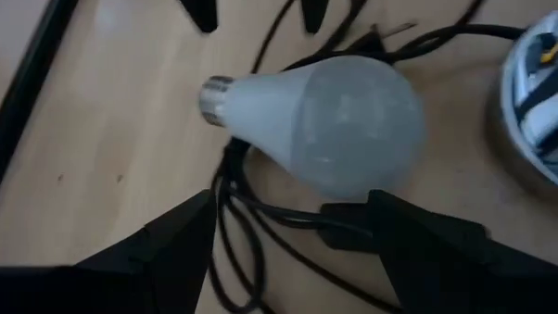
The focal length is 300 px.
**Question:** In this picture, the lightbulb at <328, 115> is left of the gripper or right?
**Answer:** right

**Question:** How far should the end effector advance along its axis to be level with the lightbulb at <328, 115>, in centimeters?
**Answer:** 2.1 cm

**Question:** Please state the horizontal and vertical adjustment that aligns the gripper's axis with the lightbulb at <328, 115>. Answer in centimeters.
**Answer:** right by 1.6 cm, then up by 2.7 cm

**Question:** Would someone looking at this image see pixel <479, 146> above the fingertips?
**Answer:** yes

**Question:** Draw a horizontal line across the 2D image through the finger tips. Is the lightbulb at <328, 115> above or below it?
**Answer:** above

